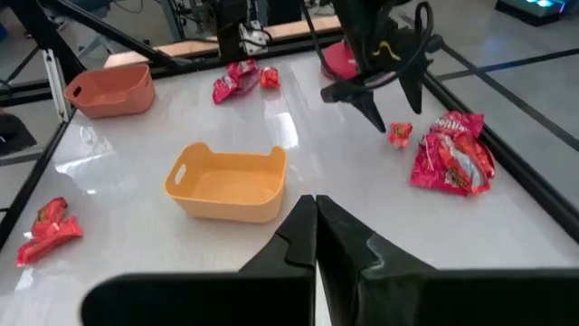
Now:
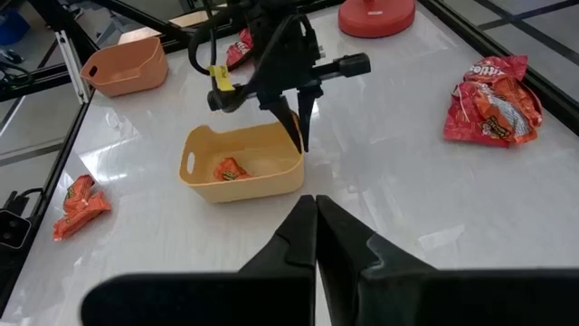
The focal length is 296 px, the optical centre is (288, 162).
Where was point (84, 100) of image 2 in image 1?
[64, 119]
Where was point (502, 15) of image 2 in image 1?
[468, 66]
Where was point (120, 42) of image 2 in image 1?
[107, 64]
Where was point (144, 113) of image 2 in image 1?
[126, 137]
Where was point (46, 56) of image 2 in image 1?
[21, 66]
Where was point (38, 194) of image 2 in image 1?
[4, 214]
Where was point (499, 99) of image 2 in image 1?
[459, 151]
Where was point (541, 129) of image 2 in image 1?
[494, 182]
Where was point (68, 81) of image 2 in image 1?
[49, 97]
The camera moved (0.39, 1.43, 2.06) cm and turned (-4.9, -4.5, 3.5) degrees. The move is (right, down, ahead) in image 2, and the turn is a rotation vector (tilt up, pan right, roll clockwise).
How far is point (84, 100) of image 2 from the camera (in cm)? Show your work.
In image 1: (64, 119)
Lens distortion: small
Corrected for the turn = (64, 119) rotated by (4.9, 4.5, -3.5) degrees = (93, 108)
Parallax in x = 93 - 84 = 9 px, too small to triangulate
Depth by eye: about 61.2 cm
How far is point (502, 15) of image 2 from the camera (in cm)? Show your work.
In image 1: (468, 66)
Lens distortion: small
Corrected for the turn = (468, 66) rotated by (4.9, 4.5, -3.5) degrees = (501, 18)
Parallax in y = 18 - 15 = 3 px, too small to triangulate
Depth by eye: about 194.8 cm
